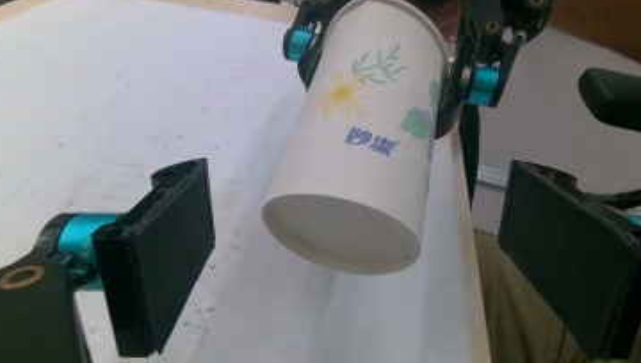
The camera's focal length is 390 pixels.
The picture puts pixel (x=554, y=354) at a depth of 31.3 cm.
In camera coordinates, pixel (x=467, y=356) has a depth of 20.7 cm.
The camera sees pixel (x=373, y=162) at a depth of 11.8 cm.
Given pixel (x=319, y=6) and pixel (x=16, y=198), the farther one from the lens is pixel (x=16, y=198).
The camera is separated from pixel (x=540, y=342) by 31.7 cm.
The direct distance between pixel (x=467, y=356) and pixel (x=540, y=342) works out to 15.6 cm.
